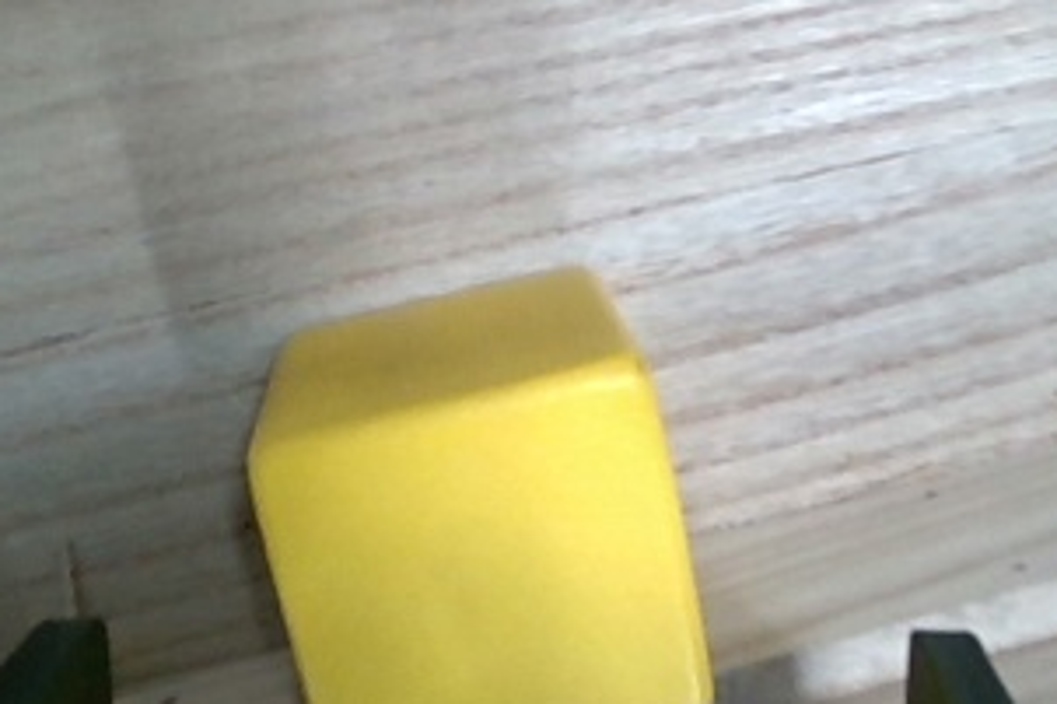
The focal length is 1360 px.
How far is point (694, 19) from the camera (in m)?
0.213
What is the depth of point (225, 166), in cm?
20.6
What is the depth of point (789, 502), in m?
0.228
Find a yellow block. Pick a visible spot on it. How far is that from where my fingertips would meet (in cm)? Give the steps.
Where the fingertips would meet: at (521, 663), depth ≈ 16.4 cm
Yellow block: at (467, 495), depth ≈ 16.9 cm
Forward = object depth - fingertip depth = 16.9 - 16.4 = 0.5 cm
Right of the fingertips ≈ -0.7 cm
Down from the fingertips ≈ -1.9 cm
Distance = sqrt(forward^2 + right^2 + down^2) = sqrt(0.5^2 + (-0.7)^2 + (-1.9)^2) = 2.1 cm
